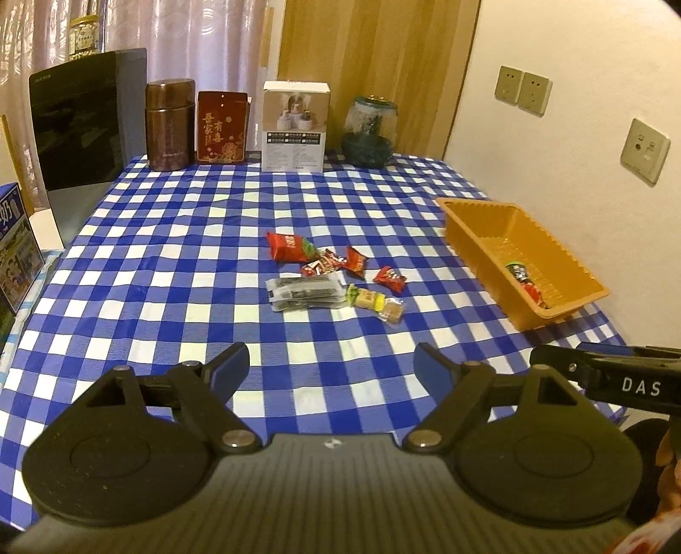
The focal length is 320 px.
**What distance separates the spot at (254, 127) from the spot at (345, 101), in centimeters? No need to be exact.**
It's about 24 centimeters.

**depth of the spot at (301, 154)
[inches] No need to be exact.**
I'd say 25 inches.

